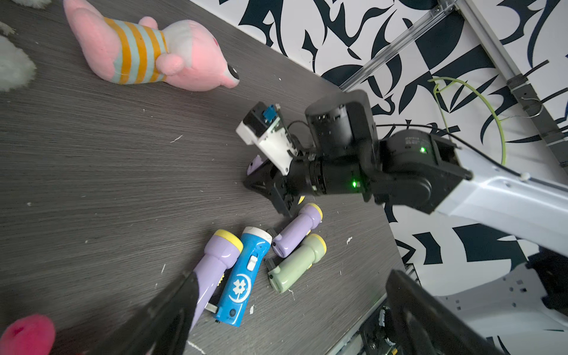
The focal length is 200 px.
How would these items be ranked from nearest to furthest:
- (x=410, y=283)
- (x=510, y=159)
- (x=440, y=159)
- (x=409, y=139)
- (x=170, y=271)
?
(x=410, y=283) < (x=440, y=159) < (x=409, y=139) < (x=170, y=271) < (x=510, y=159)

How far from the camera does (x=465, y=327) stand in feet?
0.210

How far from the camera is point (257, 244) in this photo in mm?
295

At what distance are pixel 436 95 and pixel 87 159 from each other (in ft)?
3.010

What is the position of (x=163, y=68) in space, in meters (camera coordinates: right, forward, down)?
(-0.170, 0.267, -0.129)

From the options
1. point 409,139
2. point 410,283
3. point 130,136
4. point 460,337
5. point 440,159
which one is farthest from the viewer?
point 130,136

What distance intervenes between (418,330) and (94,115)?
14.52 inches

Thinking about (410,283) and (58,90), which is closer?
(410,283)

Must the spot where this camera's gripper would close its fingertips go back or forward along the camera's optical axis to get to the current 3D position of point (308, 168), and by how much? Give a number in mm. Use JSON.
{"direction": "forward", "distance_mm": 174}

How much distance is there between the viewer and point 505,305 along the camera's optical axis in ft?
0.991

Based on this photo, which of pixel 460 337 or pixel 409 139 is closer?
pixel 460 337

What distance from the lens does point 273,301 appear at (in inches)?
12.86

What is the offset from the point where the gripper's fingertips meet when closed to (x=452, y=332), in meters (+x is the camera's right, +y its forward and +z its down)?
(0.051, -0.033, -0.003)

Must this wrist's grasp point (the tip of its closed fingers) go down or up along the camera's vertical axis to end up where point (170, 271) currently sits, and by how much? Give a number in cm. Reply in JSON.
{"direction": "down", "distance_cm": 6.8}

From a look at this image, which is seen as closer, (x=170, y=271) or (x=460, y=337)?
(x=460, y=337)

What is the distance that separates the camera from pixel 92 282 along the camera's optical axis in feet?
0.667

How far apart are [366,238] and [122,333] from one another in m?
0.611

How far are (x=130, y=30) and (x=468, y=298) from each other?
2.086 ft

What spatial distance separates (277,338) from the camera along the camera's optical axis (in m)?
0.309

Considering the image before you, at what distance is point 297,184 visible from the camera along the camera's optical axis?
0.280 meters

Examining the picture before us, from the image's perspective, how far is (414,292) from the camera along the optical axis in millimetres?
79

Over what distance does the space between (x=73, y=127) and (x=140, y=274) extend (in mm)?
182

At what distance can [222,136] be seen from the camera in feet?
1.232

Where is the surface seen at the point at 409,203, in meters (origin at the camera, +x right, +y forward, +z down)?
(0.130, 0.216, 0.033)

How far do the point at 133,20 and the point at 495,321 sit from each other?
754mm

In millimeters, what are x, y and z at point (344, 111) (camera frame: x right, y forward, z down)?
(57, 207, -57)

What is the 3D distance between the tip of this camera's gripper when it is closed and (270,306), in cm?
27.4
